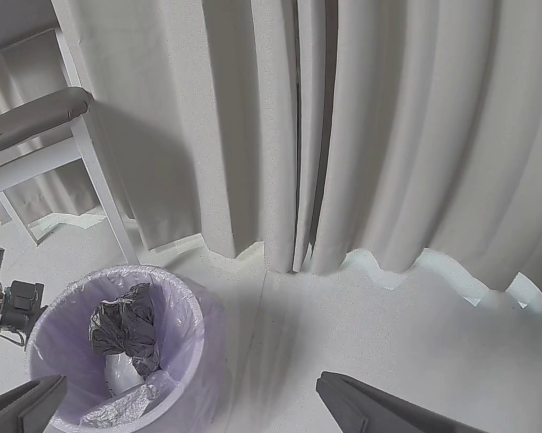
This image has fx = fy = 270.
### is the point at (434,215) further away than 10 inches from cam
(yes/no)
yes

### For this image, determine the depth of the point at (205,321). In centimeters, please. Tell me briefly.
The distance between the lens and the point at (205,321) is 29 centimeters.

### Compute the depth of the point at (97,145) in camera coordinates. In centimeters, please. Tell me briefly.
The range from the camera to the point at (97,145) is 40 centimeters.

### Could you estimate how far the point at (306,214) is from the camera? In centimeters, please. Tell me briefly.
The distance between the lens and the point at (306,214) is 53 centimeters.

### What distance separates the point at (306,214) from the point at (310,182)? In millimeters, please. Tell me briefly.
From the point at (306,214) to the point at (310,182) it is 67 millimeters.

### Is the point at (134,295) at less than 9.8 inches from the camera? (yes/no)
no

